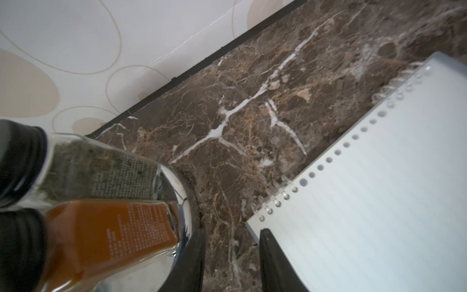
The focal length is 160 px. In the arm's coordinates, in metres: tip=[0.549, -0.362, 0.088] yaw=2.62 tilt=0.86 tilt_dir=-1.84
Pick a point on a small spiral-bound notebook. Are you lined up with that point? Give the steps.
Small spiral-bound notebook: pixel (365, 221)
Spot straight below the gripper: (249, 228)
Error right in the picture ~ 0.093 m
Error up in the picture ~ 0.006 m
Picture right, in the arm's axes = (cos(yaw), sin(yaw)) = (cos(2.62), sin(2.62)) = (-0.867, 0.498)
Picture up, in the arm's axes = (-sin(yaw), cos(yaw)) = (-0.498, -0.867)
Move = error right * picture right + error up * picture up = 0.093 * (-0.867, 0.498) + 0.006 * (-0.498, -0.867) = (-0.084, 0.041) m
New position = tip + move = (0.549, -0.362) + (-0.084, 0.041) = (0.465, -0.321) m
Length of the move = sqrt((-0.084)**2 + 0.041**2) = 0.093 m
Lined up (within 0.02 m)? 0.093 >= 0.02, so no
